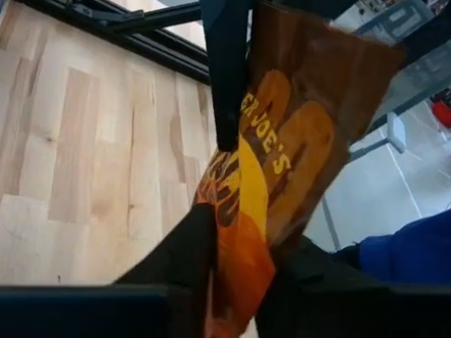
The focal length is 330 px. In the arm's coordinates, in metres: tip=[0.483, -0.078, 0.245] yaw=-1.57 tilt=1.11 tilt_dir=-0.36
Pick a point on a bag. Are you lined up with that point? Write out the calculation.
Bag: pixel (295, 124)
Spot straight below the gripper: (31, 327)
Gap right in the image ≈ -0.018 m, after correcting for the viewing angle (in raw pixels, the point is right of the landing spot)
Gap up in the image ≈ -0.003 m
Image right, in the arm's axes = (cos(yaw), sin(yaw)) = (cos(-1.57), sin(-1.57)) = (0.001, -1.000)
Image up, in the arm's axes = (-sin(yaw), cos(yaw)) = (1.000, 0.001)
Move = gap right × image right + gap up × image up = -0.018 × (0.001, -1.000) + (-0.003) × (1.000, 0.001) = (-0.003, 0.018) m
New position = tip + move = (0.483, -0.078) + (-0.003, 0.018) = (0.480, -0.060) m
Length of the move = √((-0.003)² + 0.018²) = 0.018 m
Lined up (within 0.02 m)? 0.018 < 0.02, so yes
